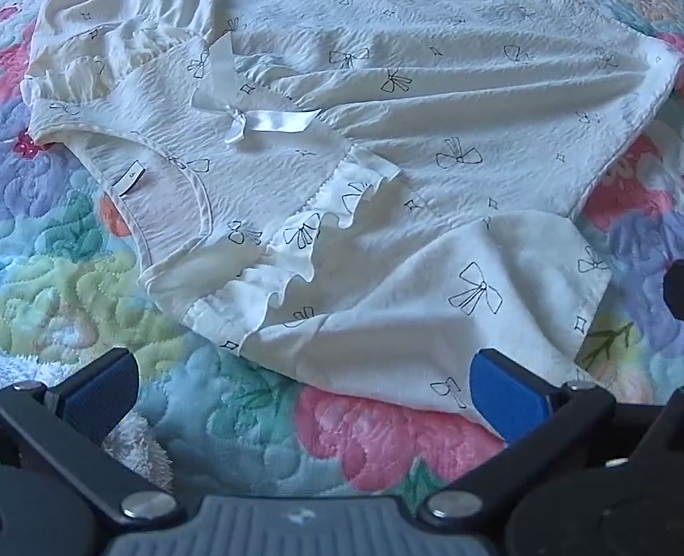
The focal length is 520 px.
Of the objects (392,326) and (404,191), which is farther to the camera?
(404,191)

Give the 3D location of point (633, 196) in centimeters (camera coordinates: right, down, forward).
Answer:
(26.7, -6.8, 42.0)

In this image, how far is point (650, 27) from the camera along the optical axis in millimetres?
572

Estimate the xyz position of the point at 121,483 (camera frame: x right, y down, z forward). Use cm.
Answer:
(-3.1, 3.0, 6.6)

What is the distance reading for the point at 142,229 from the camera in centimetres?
35.8

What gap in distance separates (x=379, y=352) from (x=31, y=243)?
0.877ft

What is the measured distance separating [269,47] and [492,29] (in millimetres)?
236

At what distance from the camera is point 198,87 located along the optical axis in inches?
15.79

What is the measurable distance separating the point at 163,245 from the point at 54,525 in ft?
1.036

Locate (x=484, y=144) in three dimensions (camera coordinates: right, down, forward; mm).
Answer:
(123, -111, 424)

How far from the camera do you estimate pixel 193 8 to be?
18.54 inches

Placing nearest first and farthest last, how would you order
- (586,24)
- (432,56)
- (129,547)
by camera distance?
(129,547)
(432,56)
(586,24)

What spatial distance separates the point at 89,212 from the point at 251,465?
230mm

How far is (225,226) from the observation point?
355 mm

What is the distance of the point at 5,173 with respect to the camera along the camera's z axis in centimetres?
37.6

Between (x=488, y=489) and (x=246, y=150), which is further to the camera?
(x=246, y=150)

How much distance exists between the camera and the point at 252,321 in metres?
0.306

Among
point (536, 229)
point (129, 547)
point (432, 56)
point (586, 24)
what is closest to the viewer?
point (129, 547)

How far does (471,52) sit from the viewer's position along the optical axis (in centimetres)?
48.2

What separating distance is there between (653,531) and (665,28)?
2.535 ft

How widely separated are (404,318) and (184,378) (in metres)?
0.139

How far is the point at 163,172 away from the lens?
378mm
